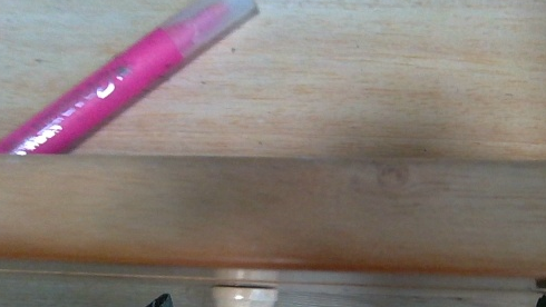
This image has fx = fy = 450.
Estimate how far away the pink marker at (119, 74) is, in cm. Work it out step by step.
Actual span ≈ 1.6 cm
Endpoints: (110, 61), (136, 96)
Span in the image = √((136 − 110)² + (96 − 61)²) = 44 px
Distance from the camera = focal length × actual span / span in the image = 450 × 1.6 / 44 = 16.4 cm
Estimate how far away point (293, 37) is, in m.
0.176
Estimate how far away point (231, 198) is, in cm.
7.9
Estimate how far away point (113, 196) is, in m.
0.081
